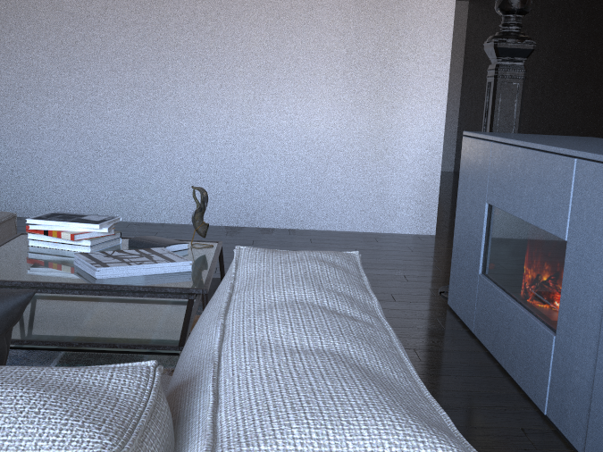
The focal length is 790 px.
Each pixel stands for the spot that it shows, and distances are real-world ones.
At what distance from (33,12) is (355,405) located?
17.9 feet

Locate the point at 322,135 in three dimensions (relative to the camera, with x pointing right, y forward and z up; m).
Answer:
(0.15, 5.79, 0.66)

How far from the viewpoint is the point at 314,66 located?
5.71 m

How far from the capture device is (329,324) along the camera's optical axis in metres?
1.05

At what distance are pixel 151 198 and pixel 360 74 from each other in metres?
1.76

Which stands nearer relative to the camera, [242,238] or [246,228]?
[242,238]

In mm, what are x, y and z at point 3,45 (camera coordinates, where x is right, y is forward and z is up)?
(-2099, 5590, 1270)

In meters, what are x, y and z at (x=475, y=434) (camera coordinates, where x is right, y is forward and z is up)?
(0.52, 2.34, -0.62)

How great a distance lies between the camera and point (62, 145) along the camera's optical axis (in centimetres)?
572

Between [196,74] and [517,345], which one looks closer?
[517,345]

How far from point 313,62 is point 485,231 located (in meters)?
2.78

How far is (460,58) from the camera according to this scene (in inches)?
455

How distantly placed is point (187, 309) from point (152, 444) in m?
1.54

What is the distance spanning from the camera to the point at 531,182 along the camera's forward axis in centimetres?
272

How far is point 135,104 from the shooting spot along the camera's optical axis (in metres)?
5.70

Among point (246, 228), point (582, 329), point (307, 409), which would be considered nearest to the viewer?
point (307, 409)

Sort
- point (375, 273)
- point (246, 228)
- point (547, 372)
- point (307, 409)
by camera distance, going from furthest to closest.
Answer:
1. point (246, 228)
2. point (375, 273)
3. point (547, 372)
4. point (307, 409)

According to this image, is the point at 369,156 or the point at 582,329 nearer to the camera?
the point at 582,329

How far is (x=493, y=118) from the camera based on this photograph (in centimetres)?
387

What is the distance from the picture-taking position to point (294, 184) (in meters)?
5.84

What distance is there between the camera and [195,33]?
222 inches

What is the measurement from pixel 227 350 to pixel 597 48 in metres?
6.68

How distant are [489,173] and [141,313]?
4.92ft
